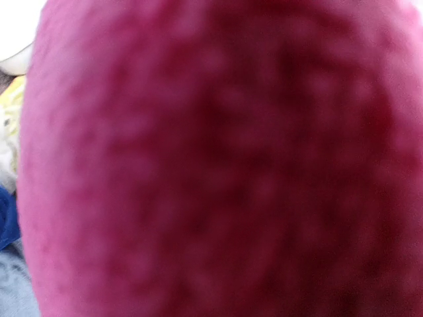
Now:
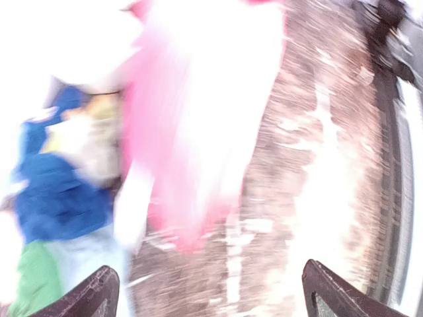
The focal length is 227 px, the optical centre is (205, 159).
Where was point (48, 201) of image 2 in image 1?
out of view
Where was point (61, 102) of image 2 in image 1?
out of view
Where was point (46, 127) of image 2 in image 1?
out of view
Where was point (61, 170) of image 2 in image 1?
out of view
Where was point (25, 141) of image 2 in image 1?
out of view
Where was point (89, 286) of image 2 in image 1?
on the gripper
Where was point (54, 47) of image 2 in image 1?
out of view
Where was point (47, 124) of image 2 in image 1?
out of view
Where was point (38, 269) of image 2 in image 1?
out of view
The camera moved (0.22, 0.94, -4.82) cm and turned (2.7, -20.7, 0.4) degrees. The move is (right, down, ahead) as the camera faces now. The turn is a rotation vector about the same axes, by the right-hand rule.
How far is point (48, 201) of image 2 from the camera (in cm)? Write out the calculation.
In image 1: out of view, so can't triangulate
Depth by eye ≈ 30.1 cm
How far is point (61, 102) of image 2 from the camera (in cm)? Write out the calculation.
In image 1: out of view, so can't triangulate
Depth by eye ≈ 41.1 cm
